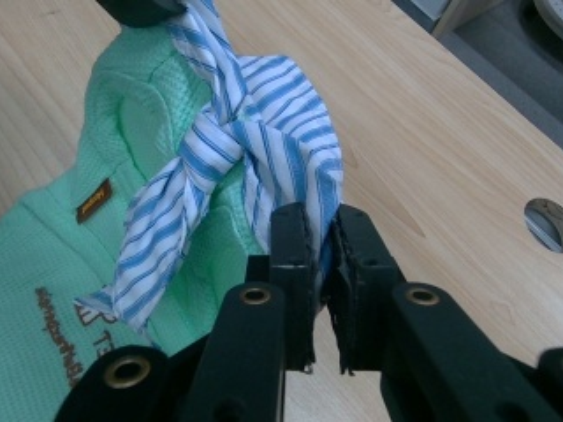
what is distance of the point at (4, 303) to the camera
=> 20.5 cm
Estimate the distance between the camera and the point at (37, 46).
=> 28.7 cm
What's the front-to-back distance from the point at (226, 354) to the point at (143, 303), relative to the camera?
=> 5.1 cm
